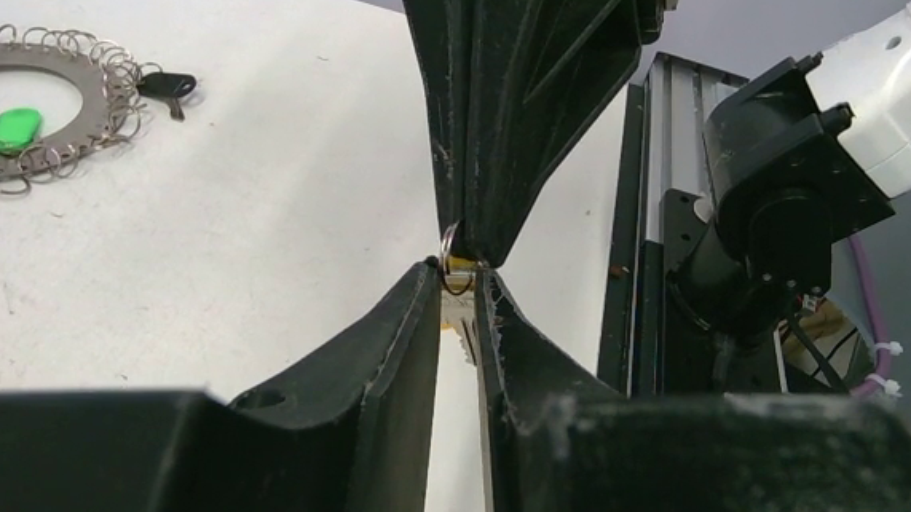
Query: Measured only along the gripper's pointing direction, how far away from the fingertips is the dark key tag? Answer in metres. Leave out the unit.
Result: 0.251
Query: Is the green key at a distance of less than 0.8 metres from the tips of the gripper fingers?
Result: yes
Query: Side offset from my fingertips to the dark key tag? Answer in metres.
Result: left by 0.212
